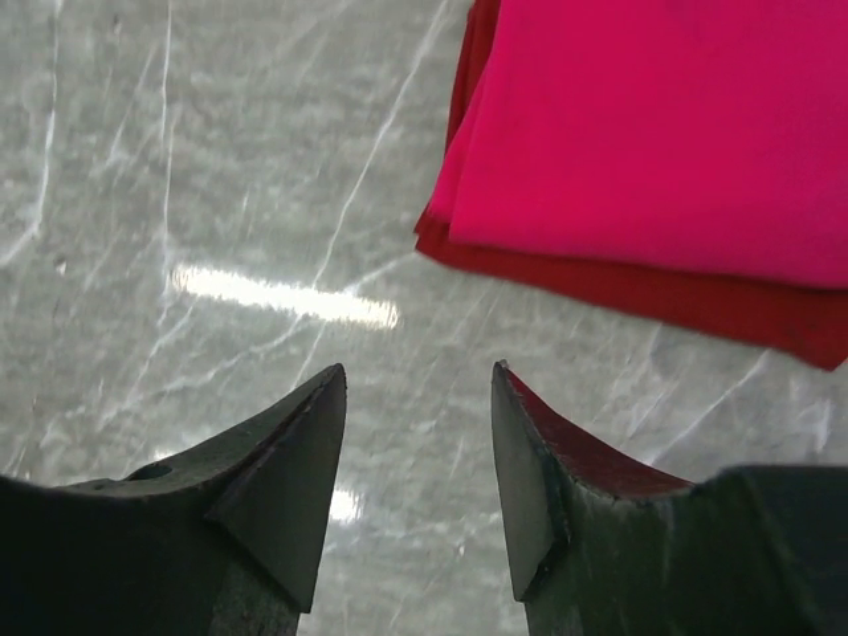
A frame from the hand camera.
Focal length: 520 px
Fingertips to the pink cloth at (660, 133): how far? 8.9 inches
